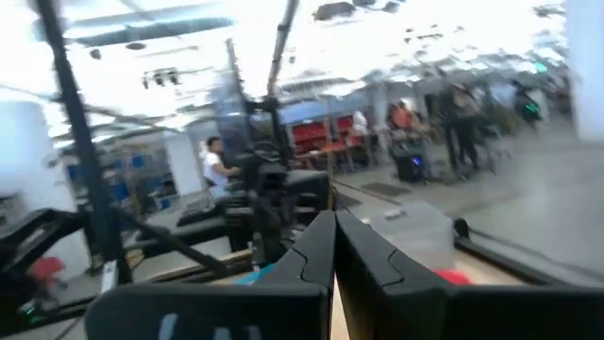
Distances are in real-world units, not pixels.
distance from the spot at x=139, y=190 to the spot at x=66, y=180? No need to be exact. 0.9 m
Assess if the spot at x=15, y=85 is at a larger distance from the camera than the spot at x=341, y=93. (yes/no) no
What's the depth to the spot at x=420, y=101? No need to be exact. 4.7 m
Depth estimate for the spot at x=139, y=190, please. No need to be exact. 4.0 m
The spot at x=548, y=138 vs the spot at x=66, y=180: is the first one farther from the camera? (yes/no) yes
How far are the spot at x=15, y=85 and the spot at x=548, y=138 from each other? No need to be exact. 6.6 m
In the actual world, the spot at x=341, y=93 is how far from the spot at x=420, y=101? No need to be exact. 1.2 m
